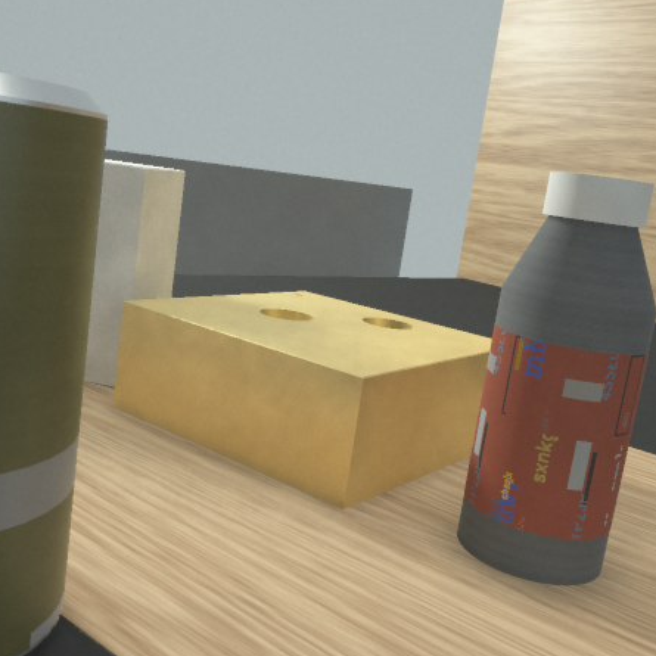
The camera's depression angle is 11°.
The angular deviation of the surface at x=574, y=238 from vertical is 23°.
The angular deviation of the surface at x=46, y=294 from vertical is 0°.
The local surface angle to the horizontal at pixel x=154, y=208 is 90°.
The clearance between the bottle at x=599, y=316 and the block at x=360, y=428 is 0.03 m.
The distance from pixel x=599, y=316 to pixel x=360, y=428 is 0.09 m.
